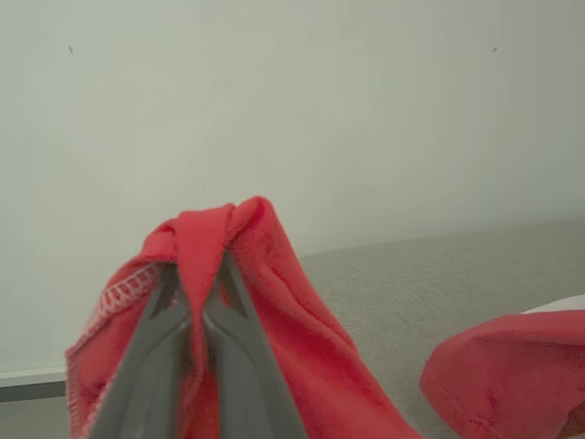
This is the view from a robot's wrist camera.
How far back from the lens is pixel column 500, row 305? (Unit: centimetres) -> 39.6 cm.
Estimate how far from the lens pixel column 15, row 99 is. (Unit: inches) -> 19.2 in.
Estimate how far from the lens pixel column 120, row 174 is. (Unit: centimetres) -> 55.6 cm.
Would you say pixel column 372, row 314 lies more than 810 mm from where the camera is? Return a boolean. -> False
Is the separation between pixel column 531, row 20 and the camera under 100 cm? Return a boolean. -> True
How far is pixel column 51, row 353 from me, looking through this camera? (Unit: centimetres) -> 65.1 cm.
